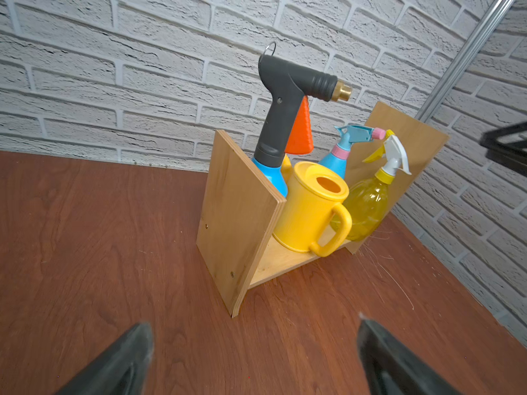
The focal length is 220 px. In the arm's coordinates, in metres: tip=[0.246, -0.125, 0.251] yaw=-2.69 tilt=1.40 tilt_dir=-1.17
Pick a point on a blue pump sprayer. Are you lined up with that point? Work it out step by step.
Blue pump sprayer: at (354, 133)
Spot straight below the gripper: below the image
Gap right in the image ~ 0.174 m
Gap up in the image ~ 0.324 m
Image right, in the arm's axes = (cos(yaw), sin(yaw)) = (cos(-2.69), sin(-2.69)) = (-0.900, -0.436)
Image up, in the arm's axes = (-sin(yaw), cos(yaw)) = (0.436, -0.900)
Move = gap right * image right + gap up * image up = 0.174 * (-0.900, -0.436) + 0.324 * (0.436, -0.900) = (-0.015, -0.367) m
Target = tip + move = (0.246, -0.125) + (-0.015, -0.367) = (0.231, -0.492) m
Distance to move = sqrt((-0.015)**2 + (-0.367)**2) = 0.367 m
Lined up (within 0.02 m)? 0.367 >= 0.02, so no
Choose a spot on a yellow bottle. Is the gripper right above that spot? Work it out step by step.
Yellow bottle: at (365, 203)
Spot straight below the gripper: below the image
Gap right in the image ~ 0.252 m
Gap up in the image ~ 0.300 m
Image right, in the arm's axes = (cos(yaw), sin(yaw)) = (cos(-2.69), sin(-2.69)) = (-0.900, -0.436)
Image up, in the arm's axes = (-sin(yaw), cos(yaw)) = (0.436, -0.900)
Move = gap right * image right + gap up * image up = 0.252 * (-0.900, -0.436) + 0.300 * (0.436, -0.900) = (-0.096, -0.380) m
Target = tip + move = (0.246, -0.125) + (-0.096, -0.380) = (0.150, -0.505) m
Distance to move = sqrt((-0.096)**2 + (-0.380)**2) = 0.392 m
Lined up (within 0.02 m)? 0.392 >= 0.02, so no
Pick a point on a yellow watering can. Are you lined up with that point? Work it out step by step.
Yellow watering can: at (317, 190)
Spot straight below the gripper: below the image
Gap right in the image ~ 0.107 m
Gap up in the image ~ 0.219 m
Image right, in the arm's axes = (cos(yaw), sin(yaw)) = (cos(-2.69), sin(-2.69)) = (-0.900, -0.436)
Image up, in the arm's axes = (-sin(yaw), cos(yaw)) = (0.436, -0.900)
Move = gap right * image right + gap up * image up = 0.107 * (-0.900, -0.436) + 0.219 * (0.436, -0.900) = (-0.001, -0.244) m
Target = tip + move = (0.246, -0.125) + (-0.001, -0.244) = (0.245, -0.369) m
Distance to move = sqrt((-0.001)**2 + (-0.244)**2) = 0.244 m
Lined up (within 0.02 m)? 0.244 >= 0.02, so no
